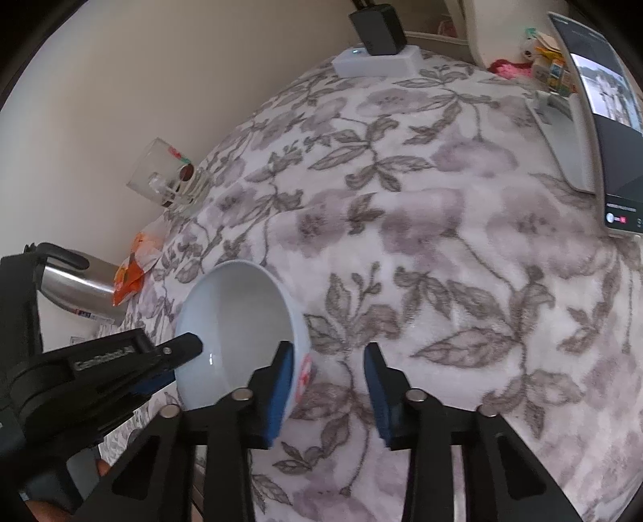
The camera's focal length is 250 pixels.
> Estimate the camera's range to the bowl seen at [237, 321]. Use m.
0.174 metres
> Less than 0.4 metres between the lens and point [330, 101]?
yes
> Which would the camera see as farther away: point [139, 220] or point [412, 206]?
point [139, 220]
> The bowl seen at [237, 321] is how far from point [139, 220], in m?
0.443 metres
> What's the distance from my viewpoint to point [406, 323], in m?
0.141 metres
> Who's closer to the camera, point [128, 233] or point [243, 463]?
point [243, 463]
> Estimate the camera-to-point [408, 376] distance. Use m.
0.131 metres
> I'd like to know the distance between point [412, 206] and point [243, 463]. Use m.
0.169 metres
